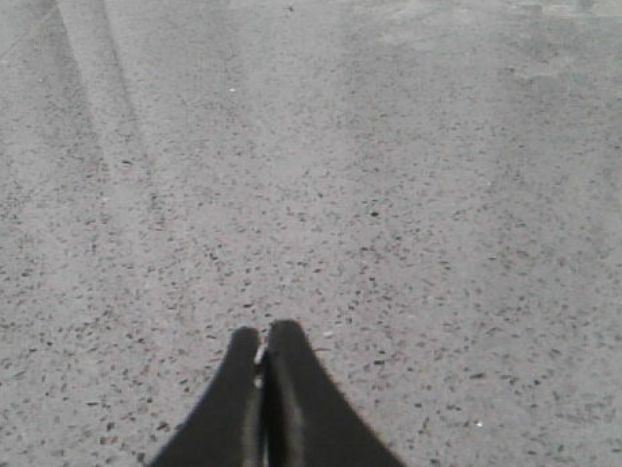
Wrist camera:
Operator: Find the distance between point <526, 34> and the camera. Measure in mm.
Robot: 455 millimetres or so.
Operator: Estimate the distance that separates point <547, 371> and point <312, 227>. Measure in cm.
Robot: They're about 10.4 centimetres apart.
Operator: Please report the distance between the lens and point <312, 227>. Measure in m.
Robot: I'd say 0.271 metres.
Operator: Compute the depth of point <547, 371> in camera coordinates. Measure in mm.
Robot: Around 206 millimetres.
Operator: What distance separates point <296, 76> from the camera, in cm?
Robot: Roughly 41.1 centimetres from the viewpoint.
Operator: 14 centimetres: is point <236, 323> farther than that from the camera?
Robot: yes
